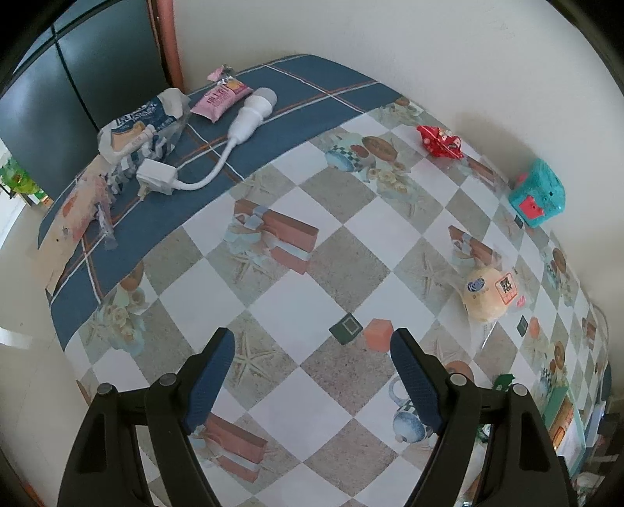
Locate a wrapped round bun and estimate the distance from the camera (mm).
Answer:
[490, 293], 176 mm

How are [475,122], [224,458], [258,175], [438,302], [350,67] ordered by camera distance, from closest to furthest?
1. [224,458]
2. [438,302]
3. [258,175]
4. [475,122]
5. [350,67]

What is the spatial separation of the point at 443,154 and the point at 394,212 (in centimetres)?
13.5

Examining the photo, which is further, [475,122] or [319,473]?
[475,122]

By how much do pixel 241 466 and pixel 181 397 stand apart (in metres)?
0.16

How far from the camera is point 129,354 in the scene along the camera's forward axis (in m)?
0.17

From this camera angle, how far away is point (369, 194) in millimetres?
253

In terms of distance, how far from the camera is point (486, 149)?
311 mm

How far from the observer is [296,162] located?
0.860 ft

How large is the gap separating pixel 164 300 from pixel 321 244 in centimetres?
16.1

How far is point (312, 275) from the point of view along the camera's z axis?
0.708 ft

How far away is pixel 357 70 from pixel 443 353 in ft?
1.78

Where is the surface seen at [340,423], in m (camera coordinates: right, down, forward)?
(0.025, 0.132, 0.172)

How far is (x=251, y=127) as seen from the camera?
261mm

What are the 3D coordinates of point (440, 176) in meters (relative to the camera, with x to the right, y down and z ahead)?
(0.179, -0.126, 0.280)

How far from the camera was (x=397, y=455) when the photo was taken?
6.32 inches

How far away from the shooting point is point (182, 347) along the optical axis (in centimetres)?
18.2

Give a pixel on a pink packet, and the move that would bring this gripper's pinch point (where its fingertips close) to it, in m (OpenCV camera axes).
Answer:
(220,97), offset (-0.131, -0.284, 0.136)

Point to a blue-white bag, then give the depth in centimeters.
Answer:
(137, 128), 23.5 centimeters
